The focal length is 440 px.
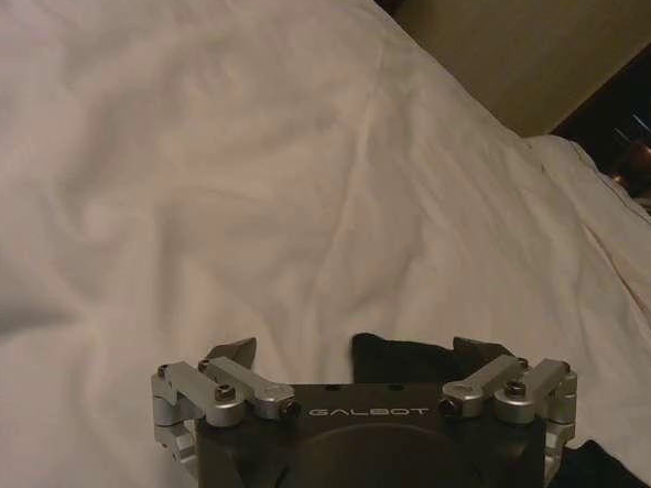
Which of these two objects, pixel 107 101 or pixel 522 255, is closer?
pixel 107 101

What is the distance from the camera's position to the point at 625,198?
1.095 metres

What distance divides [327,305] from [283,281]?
3.7 centimetres

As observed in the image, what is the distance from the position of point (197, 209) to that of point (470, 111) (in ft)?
3.060

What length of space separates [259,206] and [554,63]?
3383 millimetres

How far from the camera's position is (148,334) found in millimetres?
195

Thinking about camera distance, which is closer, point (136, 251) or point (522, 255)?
point (136, 251)

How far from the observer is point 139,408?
0.566ft

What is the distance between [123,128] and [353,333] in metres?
0.197

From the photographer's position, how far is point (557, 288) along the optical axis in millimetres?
567

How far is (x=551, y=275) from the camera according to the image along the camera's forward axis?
585 mm

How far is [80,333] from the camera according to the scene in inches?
7.04

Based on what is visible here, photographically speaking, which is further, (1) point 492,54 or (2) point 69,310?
(1) point 492,54

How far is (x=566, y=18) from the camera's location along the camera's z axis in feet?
9.270

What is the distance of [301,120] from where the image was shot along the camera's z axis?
1.417 feet

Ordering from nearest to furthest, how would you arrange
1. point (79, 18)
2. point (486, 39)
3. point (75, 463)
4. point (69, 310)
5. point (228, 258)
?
point (75, 463)
point (69, 310)
point (228, 258)
point (79, 18)
point (486, 39)

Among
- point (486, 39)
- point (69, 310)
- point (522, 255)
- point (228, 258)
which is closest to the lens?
point (69, 310)

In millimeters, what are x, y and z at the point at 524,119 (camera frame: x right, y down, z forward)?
(1498, -934, 3236)

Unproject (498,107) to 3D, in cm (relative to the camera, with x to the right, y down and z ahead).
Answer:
(127.9, -100.9, 319.2)

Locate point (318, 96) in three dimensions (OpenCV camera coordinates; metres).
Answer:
(-0.008, -0.173, 0.512)

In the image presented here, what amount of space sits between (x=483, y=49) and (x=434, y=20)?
1.298ft

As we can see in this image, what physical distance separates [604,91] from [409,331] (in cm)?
341.8

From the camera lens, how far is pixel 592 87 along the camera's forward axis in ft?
10.016
